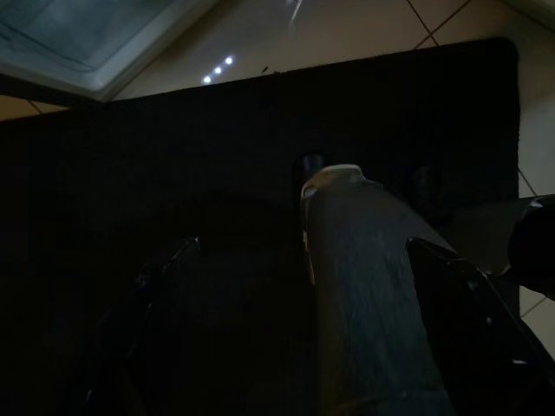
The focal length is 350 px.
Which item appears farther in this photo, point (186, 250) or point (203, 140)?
point (203, 140)

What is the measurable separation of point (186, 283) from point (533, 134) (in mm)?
719

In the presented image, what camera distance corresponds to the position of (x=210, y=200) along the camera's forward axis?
1.926 feet

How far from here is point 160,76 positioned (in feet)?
1.796

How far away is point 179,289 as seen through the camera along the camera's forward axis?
0.092 meters

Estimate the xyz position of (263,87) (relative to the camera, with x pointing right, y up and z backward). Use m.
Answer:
(-0.031, 0.199, -0.564)

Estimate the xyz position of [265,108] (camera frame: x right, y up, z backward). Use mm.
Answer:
(-27, 167, -570)

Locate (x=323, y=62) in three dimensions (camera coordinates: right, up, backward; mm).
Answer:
(67, 241, -567)

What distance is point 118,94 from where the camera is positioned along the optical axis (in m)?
0.542

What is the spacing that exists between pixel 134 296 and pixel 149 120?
0.541 metres

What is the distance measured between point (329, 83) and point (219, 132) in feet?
0.638

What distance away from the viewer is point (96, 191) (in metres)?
0.568

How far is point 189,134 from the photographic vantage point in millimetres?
567

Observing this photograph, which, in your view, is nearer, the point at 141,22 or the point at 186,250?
the point at 186,250

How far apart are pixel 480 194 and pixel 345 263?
22.95 inches

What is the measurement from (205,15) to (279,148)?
23.5 centimetres

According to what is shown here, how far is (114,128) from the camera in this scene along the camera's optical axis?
55.3 cm

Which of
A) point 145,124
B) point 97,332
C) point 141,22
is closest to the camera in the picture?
point 97,332

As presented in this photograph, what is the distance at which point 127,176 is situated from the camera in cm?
56.8

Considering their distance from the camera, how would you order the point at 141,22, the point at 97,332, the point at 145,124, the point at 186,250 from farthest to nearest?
the point at 145,124 → the point at 141,22 → the point at 186,250 → the point at 97,332

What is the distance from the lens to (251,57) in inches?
21.89

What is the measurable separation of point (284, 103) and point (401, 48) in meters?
0.213
